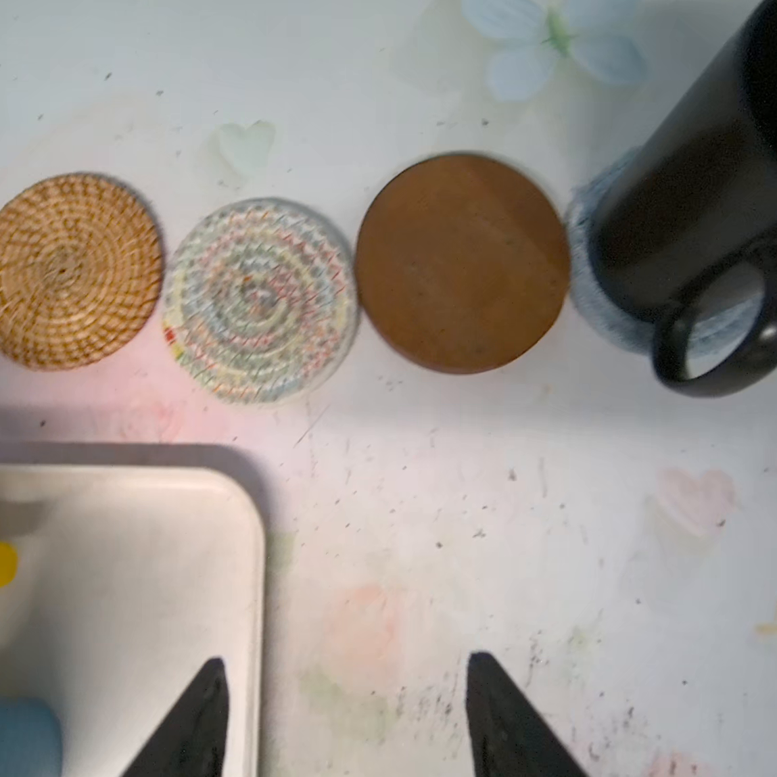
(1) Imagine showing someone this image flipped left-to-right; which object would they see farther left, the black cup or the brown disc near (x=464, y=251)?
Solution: the black cup
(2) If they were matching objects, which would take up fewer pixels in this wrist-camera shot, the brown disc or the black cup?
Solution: the brown disc
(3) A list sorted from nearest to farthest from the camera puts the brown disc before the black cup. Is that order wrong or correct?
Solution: wrong
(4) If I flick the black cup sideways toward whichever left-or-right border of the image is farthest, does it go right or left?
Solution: left
